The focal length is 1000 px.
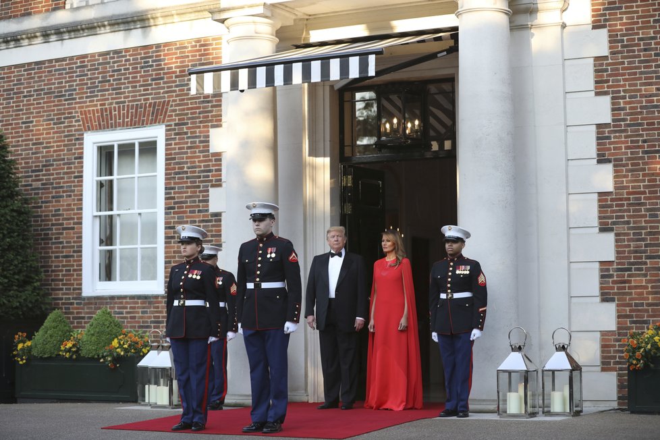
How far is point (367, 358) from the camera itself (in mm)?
11164

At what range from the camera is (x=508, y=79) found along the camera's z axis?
32.8 ft

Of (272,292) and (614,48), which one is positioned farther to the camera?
(614,48)

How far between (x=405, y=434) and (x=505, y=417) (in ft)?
5.02

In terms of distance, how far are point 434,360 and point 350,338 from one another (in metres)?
5.41

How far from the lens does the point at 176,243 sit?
12.4 meters

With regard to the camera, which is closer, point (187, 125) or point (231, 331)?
point (231, 331)

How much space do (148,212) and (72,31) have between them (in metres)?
2.66

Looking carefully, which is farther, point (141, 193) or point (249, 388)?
point (141, 193)

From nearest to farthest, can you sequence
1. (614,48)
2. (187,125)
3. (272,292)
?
(272,292) < (614,48) < (187,125)

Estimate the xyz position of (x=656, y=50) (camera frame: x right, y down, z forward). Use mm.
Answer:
(3356, -1746, 10242)

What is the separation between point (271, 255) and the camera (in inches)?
336

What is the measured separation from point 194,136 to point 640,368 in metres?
5.95

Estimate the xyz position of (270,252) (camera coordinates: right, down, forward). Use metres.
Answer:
(-0.51, 0.28, 8.55)

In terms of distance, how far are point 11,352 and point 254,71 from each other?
5.42 meters

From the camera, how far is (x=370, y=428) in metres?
8.45

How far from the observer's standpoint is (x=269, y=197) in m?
11.1

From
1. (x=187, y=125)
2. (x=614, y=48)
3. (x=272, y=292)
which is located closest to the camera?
(x=272, y=292)

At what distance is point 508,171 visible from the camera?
32.3 ft

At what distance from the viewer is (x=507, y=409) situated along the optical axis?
30.0 ft

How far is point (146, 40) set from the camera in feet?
41.7

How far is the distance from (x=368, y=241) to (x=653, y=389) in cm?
404

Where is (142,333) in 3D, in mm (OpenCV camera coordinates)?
(-2330, 1401, 12344)
